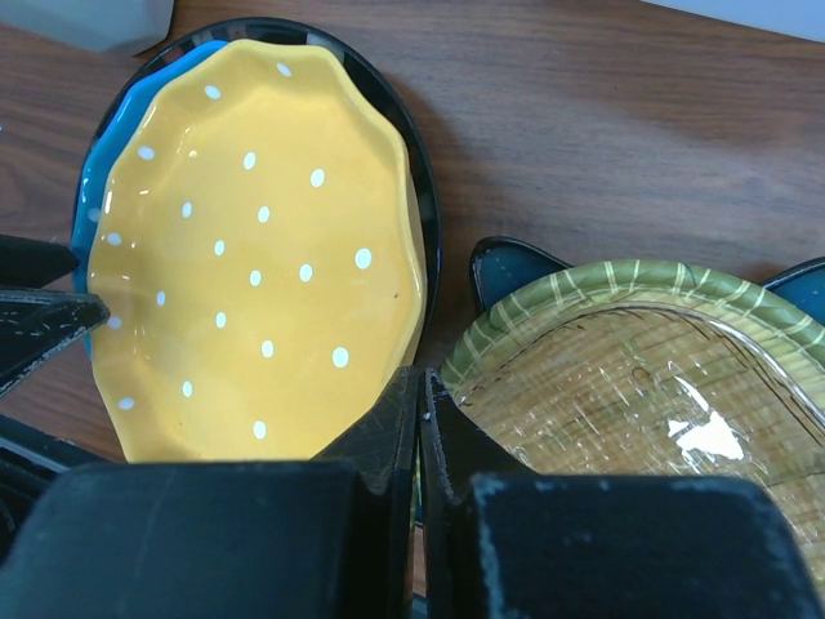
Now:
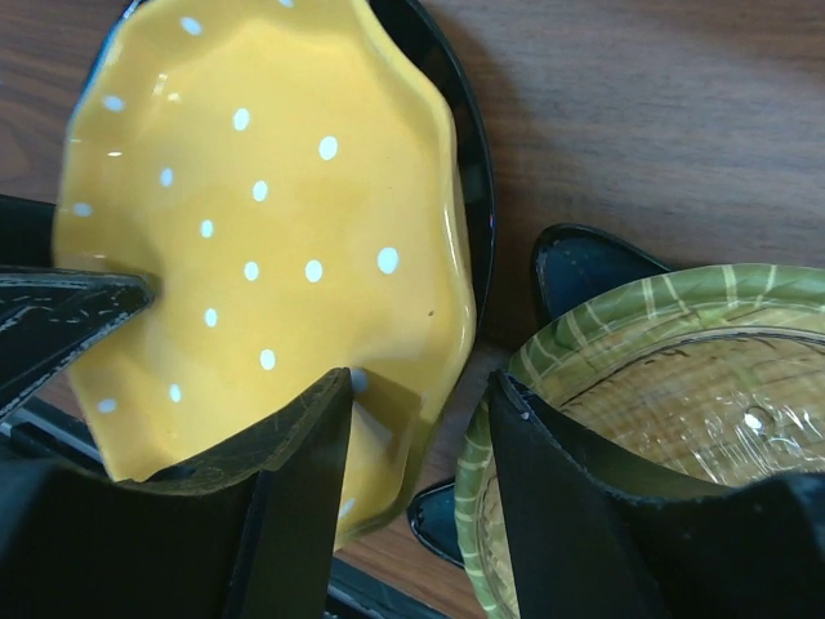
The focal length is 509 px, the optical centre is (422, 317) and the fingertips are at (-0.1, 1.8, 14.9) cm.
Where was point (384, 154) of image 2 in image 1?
[358, 182]
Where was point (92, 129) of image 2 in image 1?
[127, 173]
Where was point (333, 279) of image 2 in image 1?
[321, 277]
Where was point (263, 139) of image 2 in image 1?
[267, 175]
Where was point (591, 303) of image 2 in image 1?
[514, 294]
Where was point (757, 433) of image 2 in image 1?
[640, 390]
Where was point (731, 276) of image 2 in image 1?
[610, 268]
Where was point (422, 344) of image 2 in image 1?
[389, 320]
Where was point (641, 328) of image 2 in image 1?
[552, 312]
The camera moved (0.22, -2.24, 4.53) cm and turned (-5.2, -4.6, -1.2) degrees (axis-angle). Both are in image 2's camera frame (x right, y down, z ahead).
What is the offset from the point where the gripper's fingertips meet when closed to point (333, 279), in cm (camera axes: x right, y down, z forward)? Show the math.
In image 1: (321, 277)
Lens distortion: small
With the camera's turn undone = (321, 277) rotated by (5.2, 4.6, 1.2) degrees = (363, 229)
Shift in y = 229 - 279 = -50 px
Pixels from centre = 229 - 317 = -88 px
Depth = (focal length * move down - pixels from centre * move ahead) / shift = (509 * (-2.24) - (-88) * 4.53) / (-50) = (-1140.16 - (-398.64)) / (-50) = -741.52 / (-50) = 14.8 cm
Right of the camera = (x - centre x) * depth / focal length = (333 - 422) * 14.8 / 509 = -2.6 cm
Down from the camera = (y - centre y) * depth / focal length = (279 - 317) * 14.8 / 509 = -1.1 cm
Offset = (right, down, depth) - fingertips = (-2.6, -1.1, 14.8) - (-0.1, 1.8, 14.9) = (-2.5, -2.9, -0.1) cm
Between the fingers? no
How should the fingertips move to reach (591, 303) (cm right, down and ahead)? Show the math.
In image 1: (514, 294)
Lens distortion: small
With the camera's turn undone = (514, 294) rotated by (5.2, 4.6, 1.2) degrees = (559, 249)
Shift in y = 249 - 303 = -54 px
Pixels from centre = 249 - 317 = -68 px
Depth = (focal length * move down - pixels from centre * move ahead) / shift = (509 * (-2.24) - (-68) * 4.53) / (-54) = (-1140.16 - (-308.04)) / (-54) = -832.12 / (-54) = 15.4 cm
Right of the camera = (x - centre x) * depth / focal length = (591 - 422) * 15.4 / 509 = 5.1 cm
Down from the camera = (y - centre y) * depth / focal length = (303 - 317) * 15.4 / 509 = -0.4 cm
Offset = (right, down, depth) - fingertips = (5.1, -0.4, 15.4) - (-0.1, 1.8, 14.9) = (5.2, -2.2, 0.5) cm
Between the fingers? no
